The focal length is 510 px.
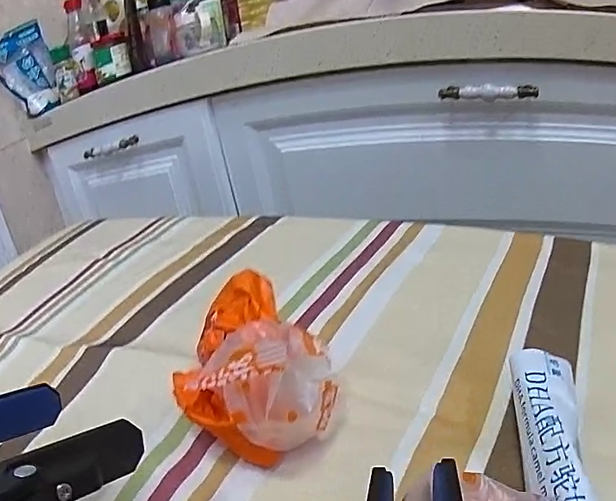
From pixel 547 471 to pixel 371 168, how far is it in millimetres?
562

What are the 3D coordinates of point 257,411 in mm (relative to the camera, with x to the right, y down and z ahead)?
(-21, 62, 193)

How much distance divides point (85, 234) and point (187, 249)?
0.809 ft

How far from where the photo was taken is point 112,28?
89.8 cm

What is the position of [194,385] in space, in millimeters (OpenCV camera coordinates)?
(-50, 55, 207)

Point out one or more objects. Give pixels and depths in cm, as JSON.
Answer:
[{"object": "white tube-shaped milk powder packet", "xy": [558, 472], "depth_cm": 13.6}]

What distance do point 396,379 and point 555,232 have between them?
466mm

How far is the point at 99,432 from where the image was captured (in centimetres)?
14.3

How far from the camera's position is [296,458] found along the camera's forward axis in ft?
0.693

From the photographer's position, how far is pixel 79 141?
2.725ft

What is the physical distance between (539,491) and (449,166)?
1.768 ft

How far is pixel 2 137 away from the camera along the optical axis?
0.812 m

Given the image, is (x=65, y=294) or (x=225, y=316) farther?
(x=65, y=294)

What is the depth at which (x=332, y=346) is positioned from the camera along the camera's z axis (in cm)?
28.4

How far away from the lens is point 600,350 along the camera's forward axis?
0.750 feet

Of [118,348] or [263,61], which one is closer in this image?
[118,348]

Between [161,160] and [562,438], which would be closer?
[562,438]

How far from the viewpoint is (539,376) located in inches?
7.19
